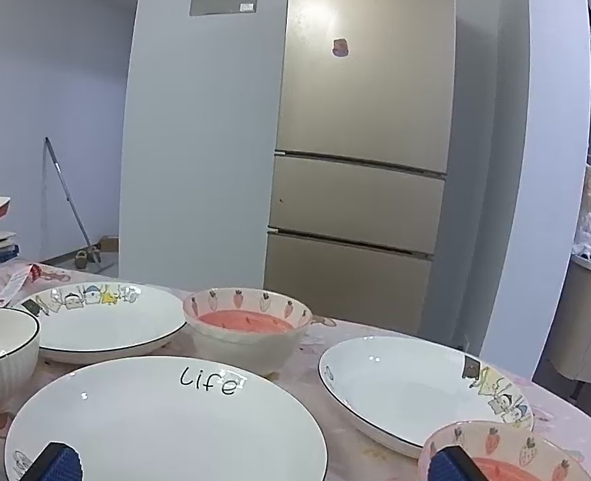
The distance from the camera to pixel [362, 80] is 4 ft.
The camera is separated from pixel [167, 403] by 1 ft.
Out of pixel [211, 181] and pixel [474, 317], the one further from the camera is pixel [211, 181].
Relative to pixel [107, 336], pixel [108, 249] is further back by 11 ft.
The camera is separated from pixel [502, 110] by 5 ft.
